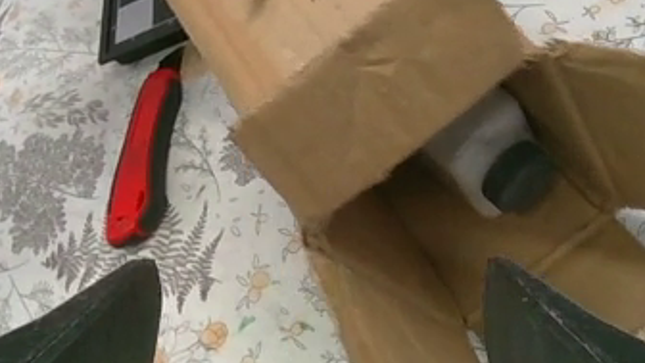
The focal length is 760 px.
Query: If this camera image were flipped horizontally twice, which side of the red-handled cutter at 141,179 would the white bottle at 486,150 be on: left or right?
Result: Right
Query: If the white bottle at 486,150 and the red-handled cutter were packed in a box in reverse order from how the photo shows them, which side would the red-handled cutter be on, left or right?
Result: Right
